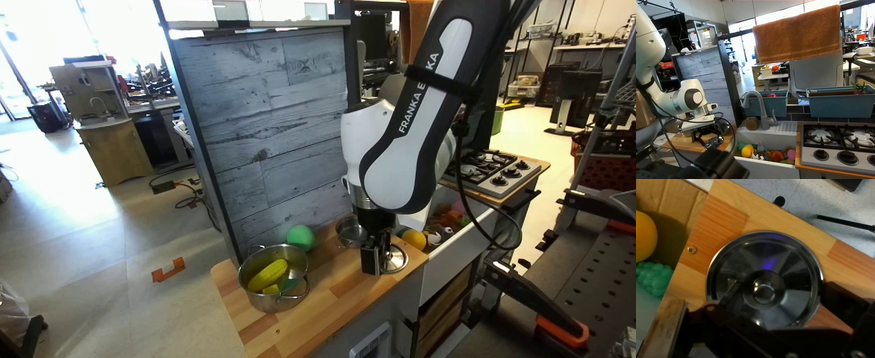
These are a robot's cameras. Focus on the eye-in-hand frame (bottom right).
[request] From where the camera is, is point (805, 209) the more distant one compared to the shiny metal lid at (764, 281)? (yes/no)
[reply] yes
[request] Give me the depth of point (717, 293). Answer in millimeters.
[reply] approximately 161 millimeters
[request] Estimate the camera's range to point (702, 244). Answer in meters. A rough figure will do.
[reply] approximately 0.16 meters
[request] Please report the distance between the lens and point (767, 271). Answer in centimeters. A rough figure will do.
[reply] approximately 15 centimeters
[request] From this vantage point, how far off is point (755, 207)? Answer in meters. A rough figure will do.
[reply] approximately 0.15 meters
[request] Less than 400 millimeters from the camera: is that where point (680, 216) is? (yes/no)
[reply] yes
